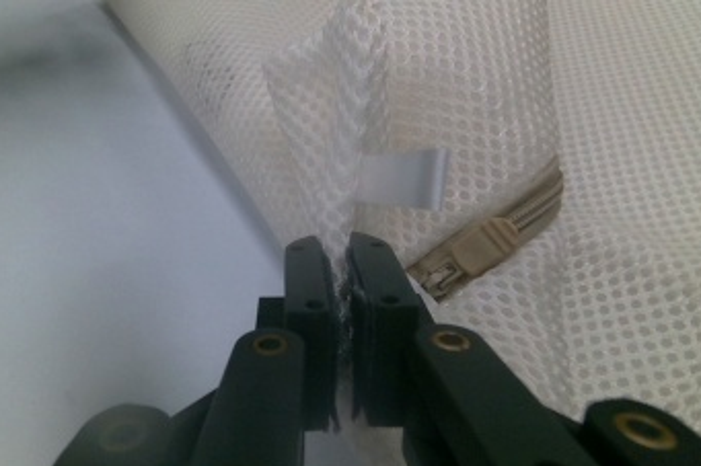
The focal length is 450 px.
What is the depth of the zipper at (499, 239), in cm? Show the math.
Real size ≈ 1.3 cm
Opposite edges: (483, 218), (510, 254)
Apparent size = √((510 − 483)² + (254 − 218)²) = 45 px
Distance = focal length × real size ÷ apparent size = 450 × 1.3 ÷ 45 = 13.0 cm
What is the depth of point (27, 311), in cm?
15.7
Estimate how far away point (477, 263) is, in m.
0.126
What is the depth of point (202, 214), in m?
0.171
